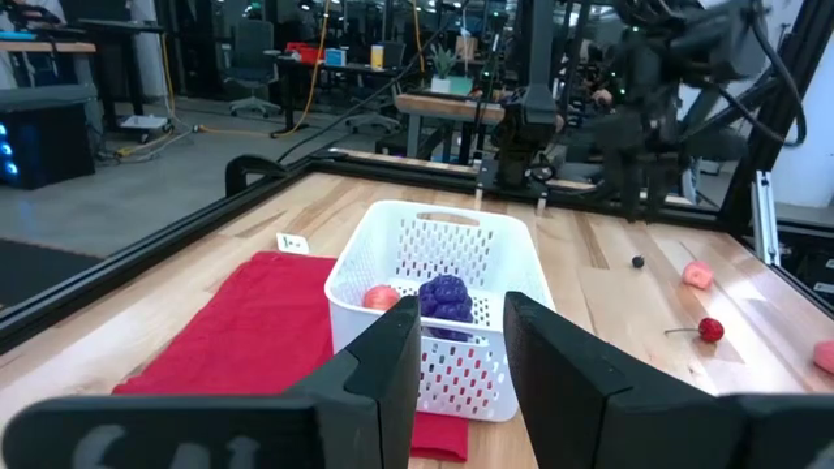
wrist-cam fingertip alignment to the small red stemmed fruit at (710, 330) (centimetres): 28.1 to the right, then 17.6 down
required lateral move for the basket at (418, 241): left
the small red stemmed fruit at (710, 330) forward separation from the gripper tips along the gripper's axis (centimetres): 27.0
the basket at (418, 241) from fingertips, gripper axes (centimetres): 1.4 to the left, then 10.4 down, then 33.3 forward
